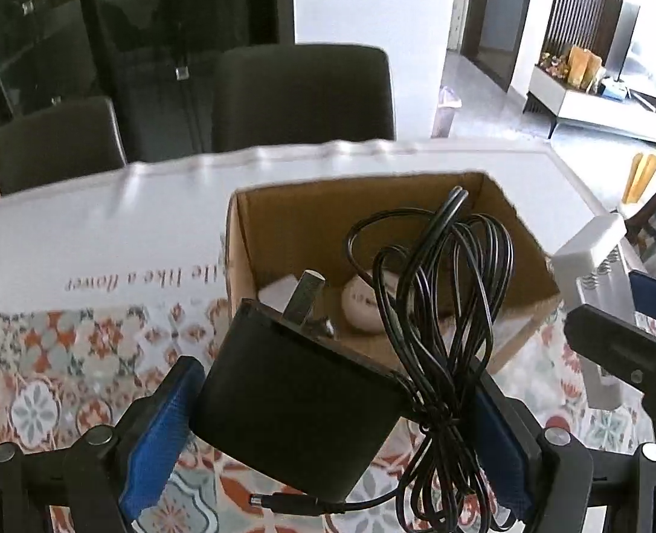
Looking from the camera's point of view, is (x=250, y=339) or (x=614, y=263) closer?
(x=250, y=339)

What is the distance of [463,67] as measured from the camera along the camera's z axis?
9.277ft

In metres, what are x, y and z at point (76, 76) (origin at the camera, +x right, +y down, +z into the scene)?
(-1.100, -0.827, 1.190)

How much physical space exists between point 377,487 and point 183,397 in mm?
265

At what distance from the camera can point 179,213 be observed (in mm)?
505

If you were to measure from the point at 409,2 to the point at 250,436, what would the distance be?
1.466 meters

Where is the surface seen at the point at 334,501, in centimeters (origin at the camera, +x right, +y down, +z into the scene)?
(0.2, 6.9, 9.4)

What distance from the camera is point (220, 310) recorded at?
404 millimetres

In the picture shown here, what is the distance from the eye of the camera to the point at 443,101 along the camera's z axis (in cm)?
178.8

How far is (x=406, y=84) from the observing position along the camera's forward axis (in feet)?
4.529

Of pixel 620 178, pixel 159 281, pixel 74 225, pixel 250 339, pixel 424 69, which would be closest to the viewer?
pixel 250 339

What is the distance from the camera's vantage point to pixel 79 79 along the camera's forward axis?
3.960 feet

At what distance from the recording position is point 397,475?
294mm

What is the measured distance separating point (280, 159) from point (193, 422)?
0.535 meters

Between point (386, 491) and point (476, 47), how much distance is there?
12.672ft

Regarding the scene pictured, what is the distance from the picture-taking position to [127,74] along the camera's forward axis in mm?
1236

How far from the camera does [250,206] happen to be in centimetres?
30.9

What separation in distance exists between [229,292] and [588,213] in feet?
1.961

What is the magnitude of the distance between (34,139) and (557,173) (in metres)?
1.045

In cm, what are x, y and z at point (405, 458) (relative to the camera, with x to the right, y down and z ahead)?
(7.1, 17.7, 30.5)

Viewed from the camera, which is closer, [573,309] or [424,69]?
[573,309]

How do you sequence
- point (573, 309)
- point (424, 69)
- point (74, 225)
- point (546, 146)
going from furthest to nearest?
point (424, 69), point (546, 146), point (74, 225), point (573, 309)
